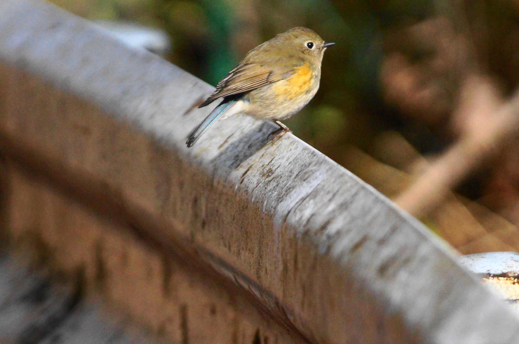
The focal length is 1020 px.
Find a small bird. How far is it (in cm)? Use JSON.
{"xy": [270, 81], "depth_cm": 72.8}
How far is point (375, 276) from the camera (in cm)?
44.4
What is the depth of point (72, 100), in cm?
58.5
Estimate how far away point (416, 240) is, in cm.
44.1
